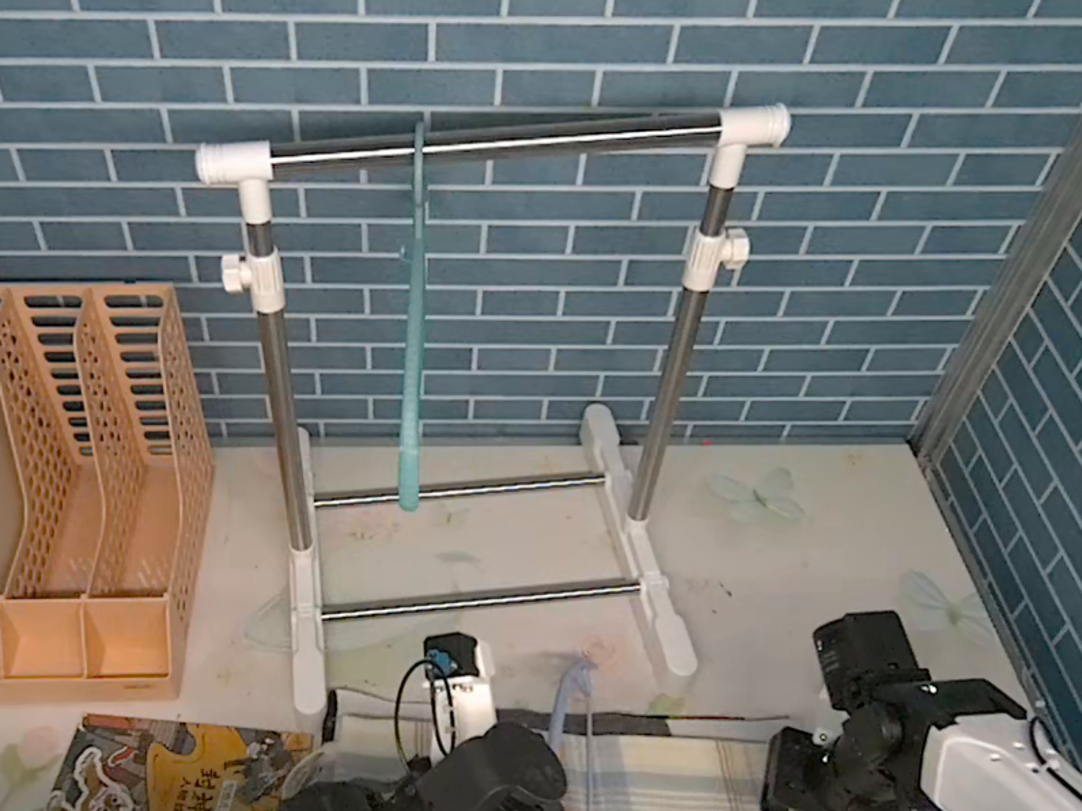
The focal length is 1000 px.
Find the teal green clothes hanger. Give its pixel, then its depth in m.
(409, 476), 0.743 m
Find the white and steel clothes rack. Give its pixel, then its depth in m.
(369, 548), 1.139 m
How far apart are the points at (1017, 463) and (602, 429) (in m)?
0.454
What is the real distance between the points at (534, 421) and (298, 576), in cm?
38.4
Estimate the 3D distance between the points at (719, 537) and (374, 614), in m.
0.415
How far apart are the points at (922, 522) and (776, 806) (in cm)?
55.2
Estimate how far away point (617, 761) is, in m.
0.938
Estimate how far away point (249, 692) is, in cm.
101.2
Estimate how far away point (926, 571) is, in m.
1.122
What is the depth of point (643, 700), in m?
1.007
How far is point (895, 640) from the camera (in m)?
0.722
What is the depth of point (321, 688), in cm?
96.6
